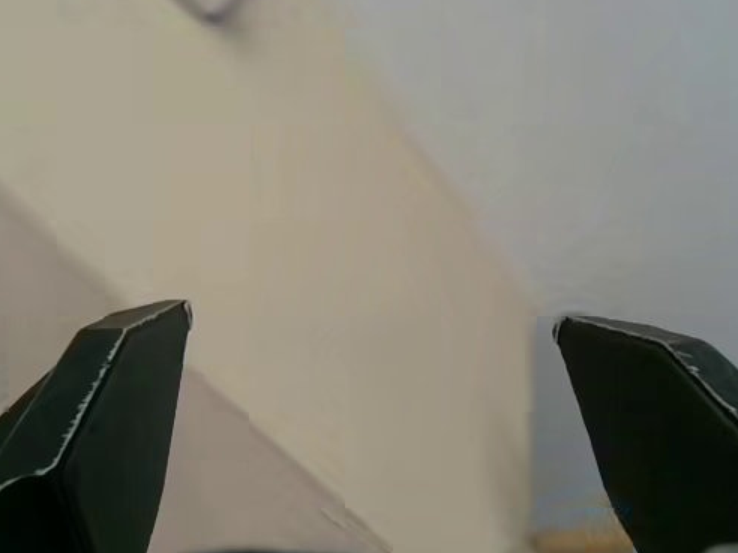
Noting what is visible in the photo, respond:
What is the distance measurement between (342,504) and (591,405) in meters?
0.27

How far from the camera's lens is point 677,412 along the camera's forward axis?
0.235ft

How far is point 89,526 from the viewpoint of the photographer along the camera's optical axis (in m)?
0.06

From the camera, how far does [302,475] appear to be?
31.4 cm

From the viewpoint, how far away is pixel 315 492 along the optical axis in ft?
1.04

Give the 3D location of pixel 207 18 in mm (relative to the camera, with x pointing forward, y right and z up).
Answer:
(415, -113, 182)

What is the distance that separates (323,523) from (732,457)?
0.919ft

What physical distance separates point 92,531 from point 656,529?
67 millimetres

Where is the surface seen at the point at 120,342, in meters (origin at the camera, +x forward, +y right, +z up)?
(0.072, -0.031, -0.008)

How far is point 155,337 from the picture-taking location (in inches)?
3.21

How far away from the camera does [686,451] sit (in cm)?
7.0

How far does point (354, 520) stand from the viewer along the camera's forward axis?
33.4 centimetres

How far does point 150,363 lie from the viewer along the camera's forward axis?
0.08 m

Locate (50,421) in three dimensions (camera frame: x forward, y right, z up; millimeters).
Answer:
(60, -33, -15)

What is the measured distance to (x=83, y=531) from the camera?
58mm
